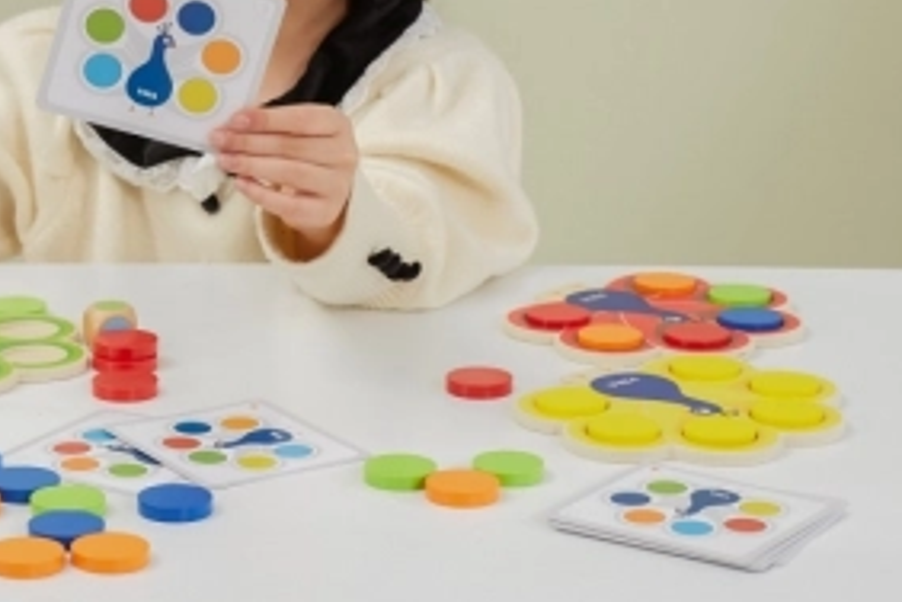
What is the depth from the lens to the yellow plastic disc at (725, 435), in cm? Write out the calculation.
Edge pixels: (679, 433), (762, 433)
Actual size across the line of sight ~ 4.2 cm
Size in the image = 762 - 679 = 83 px
Focal length ~ 2370 px
Depth = focal length * actual size / size in the image = 2370 * 4.2 / 83 = 119.9 cm
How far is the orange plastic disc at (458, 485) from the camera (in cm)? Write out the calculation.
Edge pixels: (423, 488), (501, 488)
Actual size across the line of sight ~ 3.7 cm
Size in the image = 501 - 423 = 78 px
Depth = focal length * actual size / size in the image = 2370 * 3.7 / 78 = 112.4 cm
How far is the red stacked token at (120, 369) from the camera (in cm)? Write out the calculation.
Edge pixels: (124, 328), (124, 403)
Actual size across the line of sight ~ 4.1 cm
Size in the image = 403 - 328 = 75 px
Depth = focal length * actual size / size in the image = 2370 * 4.1 / 75 = 129.6 cm
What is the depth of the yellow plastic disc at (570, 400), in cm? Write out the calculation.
Edge pixels: (522, 402), (608, 402)
Actual size across the line of sight ~ 4.6 cm
Size in the image = 608 - 522 = 86 px
Depth = focal length * actual size / size in the image = 2370 * 4.6 / 86 = 126.8 cm
